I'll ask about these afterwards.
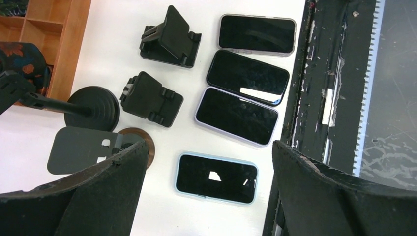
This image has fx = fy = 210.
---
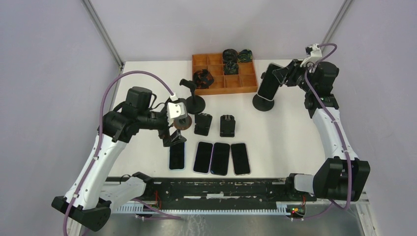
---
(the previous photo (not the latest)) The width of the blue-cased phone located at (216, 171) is 6.9 cm.
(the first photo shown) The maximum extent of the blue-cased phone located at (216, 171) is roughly 14.5 cm.
